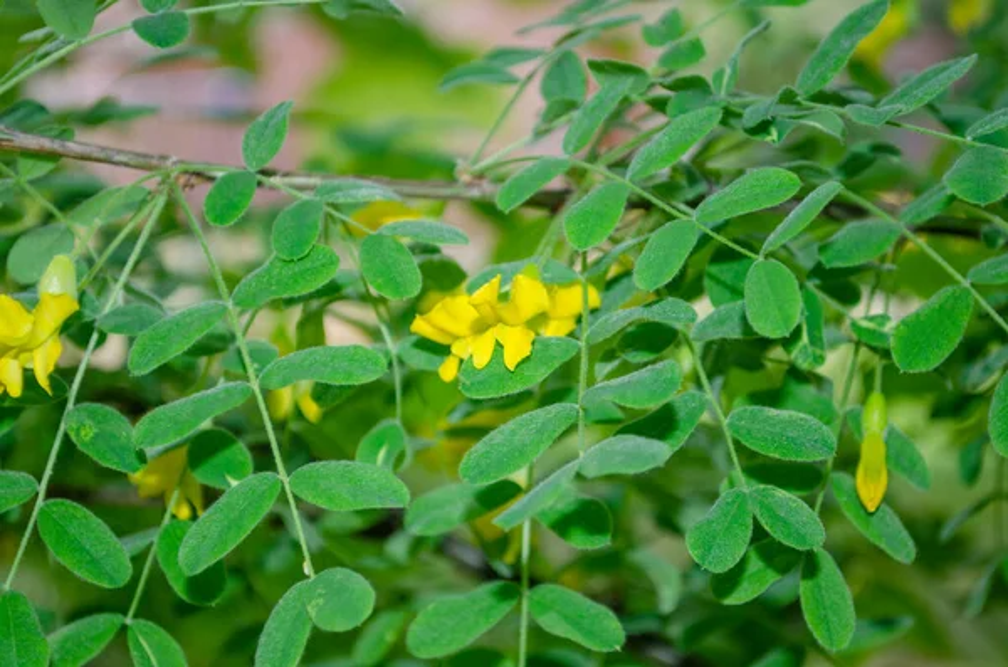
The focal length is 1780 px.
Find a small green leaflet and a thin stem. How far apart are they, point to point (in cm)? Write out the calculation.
Small green leaflet: pixel (325, 367), depth ≈ 29.6 cm
Thin stem: pixel (249, 373), depth ≈ 29.8 cm
Offset across the image ≈ 1.3 cm
Depth offset = 29.8 - 29.6 = 0.2 cm
Total distance = sqrt(offset across the image^2 + depth offset^2) = sqrt(1.3^2 + 0.2^2) = 1.3 cm
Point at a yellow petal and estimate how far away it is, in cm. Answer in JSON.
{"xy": [872, 472], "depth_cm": 31.0}
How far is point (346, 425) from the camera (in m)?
0.409
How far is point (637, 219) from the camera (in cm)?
34.6
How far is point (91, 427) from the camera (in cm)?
29.9
